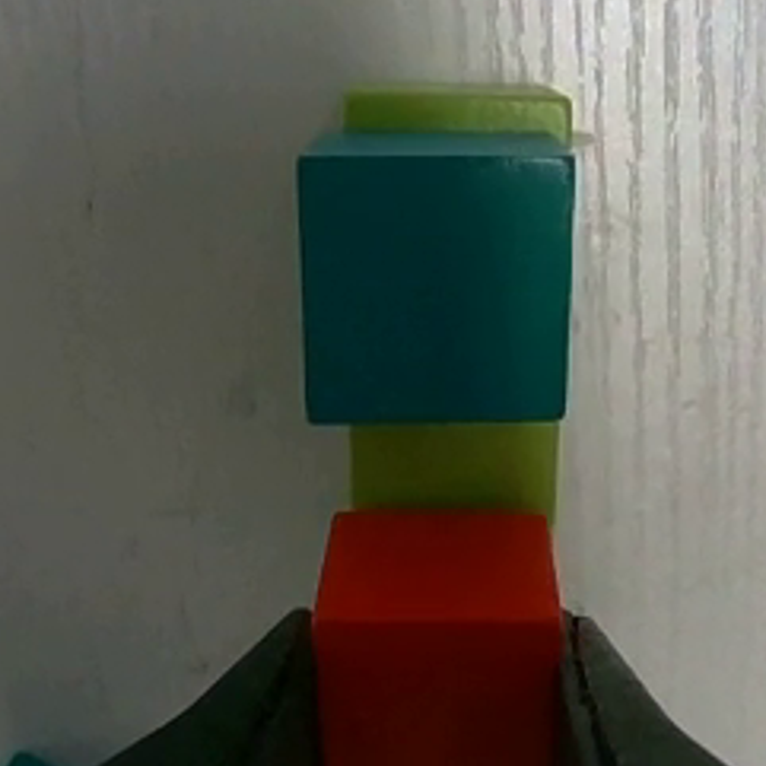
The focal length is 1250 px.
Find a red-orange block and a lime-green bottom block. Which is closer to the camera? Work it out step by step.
Red-orange block: pixel (437, 618), depth ≈ 12.9 cm
Lime-green bottom block: pixel (500, 465), depth ≈ 15.0 cm
Depths: 12.9 < 15.0
Answer: red-orange block
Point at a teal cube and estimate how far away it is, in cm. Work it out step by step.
Pixel: (437, 236)
Endpoints: (303, 278), (570, 278)
Span in the image = 570 − 303 = 267 px
True span ≈ 2.5 cm
Depth = focal length × true span ÷ span in the image = 1250 × 2.5 ÷ 267 = 11.7 cm
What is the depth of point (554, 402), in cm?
12.0
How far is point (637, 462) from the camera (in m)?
0.175
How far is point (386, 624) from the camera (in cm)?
12.9
